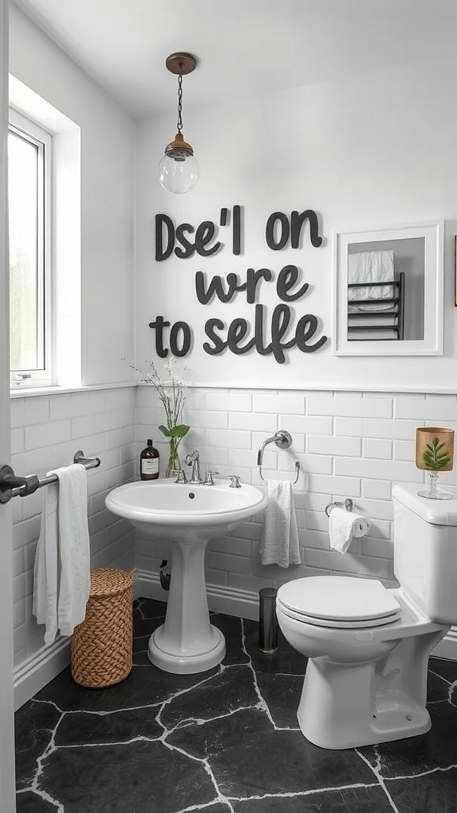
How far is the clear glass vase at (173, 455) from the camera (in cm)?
266.4
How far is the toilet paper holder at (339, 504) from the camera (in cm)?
246.7
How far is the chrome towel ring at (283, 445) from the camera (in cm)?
254.3
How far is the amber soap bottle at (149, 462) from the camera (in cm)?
265.6
